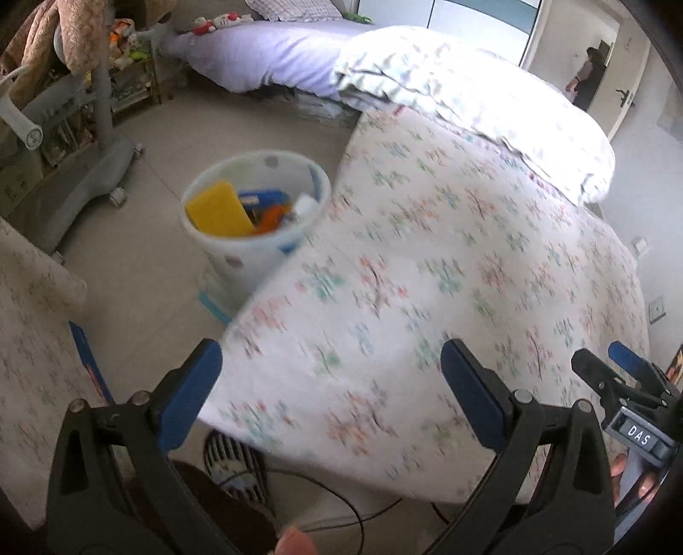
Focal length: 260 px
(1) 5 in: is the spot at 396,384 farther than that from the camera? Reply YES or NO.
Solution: YES
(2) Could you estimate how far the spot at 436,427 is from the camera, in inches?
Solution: Around 6.6 in
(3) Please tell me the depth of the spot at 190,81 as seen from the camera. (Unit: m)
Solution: Around 1.231 m
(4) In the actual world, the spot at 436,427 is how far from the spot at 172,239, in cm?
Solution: Around 69.4 cm
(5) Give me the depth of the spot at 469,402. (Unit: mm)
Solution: Around 75 mm
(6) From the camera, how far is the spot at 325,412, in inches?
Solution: Around 6.7 in
